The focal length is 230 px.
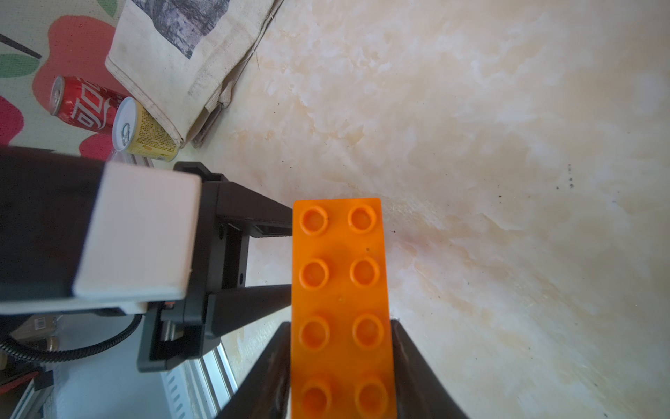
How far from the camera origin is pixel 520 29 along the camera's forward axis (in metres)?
0.174

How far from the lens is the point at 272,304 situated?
5.96 inches

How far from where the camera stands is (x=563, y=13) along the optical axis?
164mm

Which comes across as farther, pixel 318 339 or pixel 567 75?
pixel 567 75

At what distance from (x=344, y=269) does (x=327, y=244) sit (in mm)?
10

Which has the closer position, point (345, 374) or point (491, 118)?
point (345, 374)

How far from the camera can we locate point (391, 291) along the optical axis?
195 mm

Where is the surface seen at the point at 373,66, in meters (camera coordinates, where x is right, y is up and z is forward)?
(0.036, 0.123, 0.228)

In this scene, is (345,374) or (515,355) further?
(515,355)

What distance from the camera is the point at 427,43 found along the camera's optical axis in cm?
20.6

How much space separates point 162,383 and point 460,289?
406 millimetres

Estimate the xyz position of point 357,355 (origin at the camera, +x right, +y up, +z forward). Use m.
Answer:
(0.007, -0.046, 0.075)

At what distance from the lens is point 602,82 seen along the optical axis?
0.150 m

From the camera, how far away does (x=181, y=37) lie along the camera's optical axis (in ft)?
0.985

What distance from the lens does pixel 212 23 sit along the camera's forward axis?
300 millimetres

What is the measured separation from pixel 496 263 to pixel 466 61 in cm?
14.8

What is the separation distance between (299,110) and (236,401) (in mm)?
250
